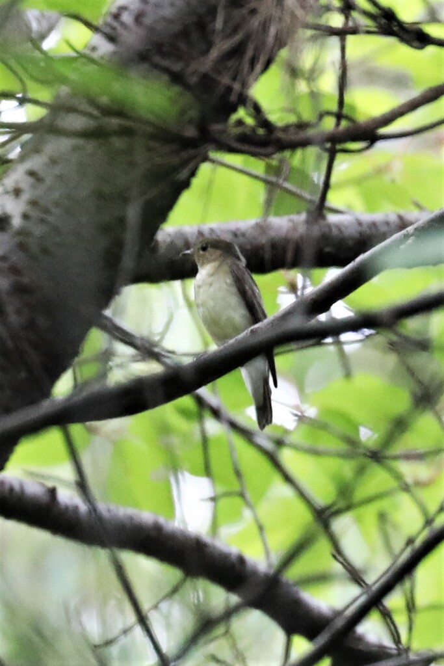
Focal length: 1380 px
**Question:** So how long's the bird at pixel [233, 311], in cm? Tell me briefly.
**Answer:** Probably 12.3 cm.

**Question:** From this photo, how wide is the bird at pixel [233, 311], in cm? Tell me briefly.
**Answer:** The bird at pixel [233, 311]: about 4.0 cm.

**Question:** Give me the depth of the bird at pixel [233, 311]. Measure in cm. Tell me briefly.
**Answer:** Around 88.9 cm.

